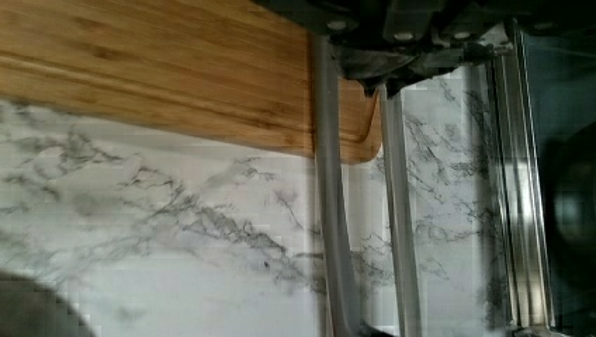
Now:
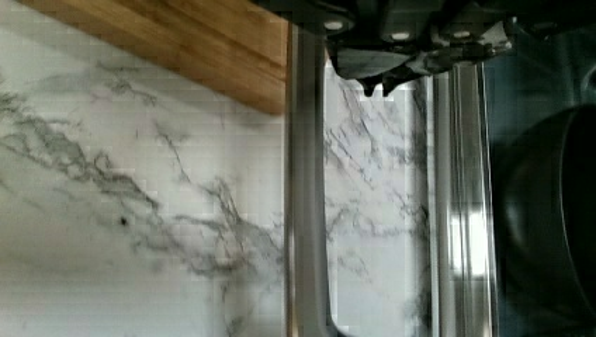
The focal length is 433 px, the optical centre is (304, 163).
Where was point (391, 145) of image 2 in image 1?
[455, 162]
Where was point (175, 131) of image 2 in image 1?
[288, 194]
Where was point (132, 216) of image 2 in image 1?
[271, 260]
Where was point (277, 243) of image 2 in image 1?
[367, 261]
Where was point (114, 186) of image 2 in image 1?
[257, 241]
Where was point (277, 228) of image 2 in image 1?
[366, 249]
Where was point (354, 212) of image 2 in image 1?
[429, 226]
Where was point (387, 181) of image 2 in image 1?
[454, 194]
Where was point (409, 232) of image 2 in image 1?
[477, 232]
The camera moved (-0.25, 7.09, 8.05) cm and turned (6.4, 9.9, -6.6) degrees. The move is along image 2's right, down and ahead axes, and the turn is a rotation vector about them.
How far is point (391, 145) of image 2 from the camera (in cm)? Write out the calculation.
Same point in image 1: (455, 162)
Lens distortion: small
Without the rotation = (455, 162) rotated by (-6.4, -9.9, 6.6) degrees = (372, 222)
Parallax in y = 222 - 145 = 77 px
Pixels from centre = 222 - 163 = 59 px
Depth = (focal length * move down - pixels from centre * move ahead) / parallax = (433 * 7.09 - 59 * 8.05) / 77 = (3069.97 - 474.95) / 77 = 2595.02 / 77 = 33.7 cm
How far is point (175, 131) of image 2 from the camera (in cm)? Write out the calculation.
Same point in image 1: (288, 194)
Lens distortion: small
Without the rotation = (288, 194) rotated by (-6.4, -9.9, 6.6) degrees = (205, 238)
Parallax in y = 238 - 131 = 107 px
Pixels from centre = 238 - 163 = 75 px
Depth = (focal length * move down - pixels from centre * move ahead) / parallax = (433 * 7.09 - 75 * 8.05) / 107 = (3069.97 - 603.75) / 107 = 2466.22 / 107 = 23.0 cm
